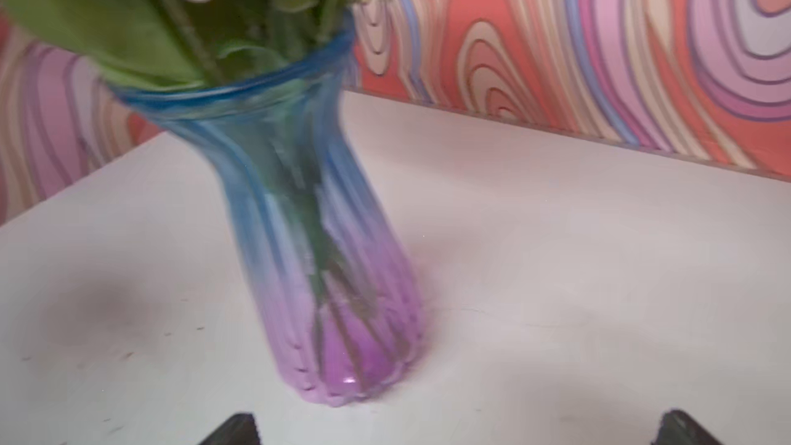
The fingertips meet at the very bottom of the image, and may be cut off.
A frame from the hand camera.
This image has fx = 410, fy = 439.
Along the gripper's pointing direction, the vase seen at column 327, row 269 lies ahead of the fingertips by 122 mm.
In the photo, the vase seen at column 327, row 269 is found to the left of the gripper.
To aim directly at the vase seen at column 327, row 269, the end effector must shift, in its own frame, down.
